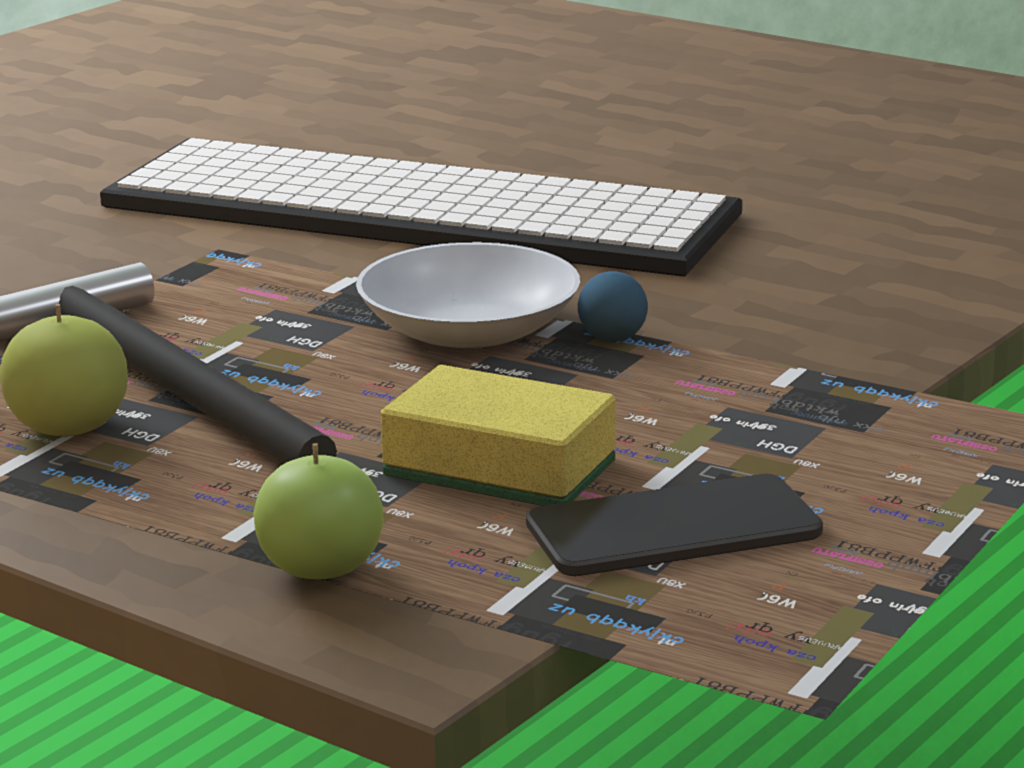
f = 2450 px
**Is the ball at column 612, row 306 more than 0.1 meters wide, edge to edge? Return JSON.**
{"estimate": false}

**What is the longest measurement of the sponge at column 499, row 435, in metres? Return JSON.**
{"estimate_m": 0.13}

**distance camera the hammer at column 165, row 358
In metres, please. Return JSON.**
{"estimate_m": 1.42}

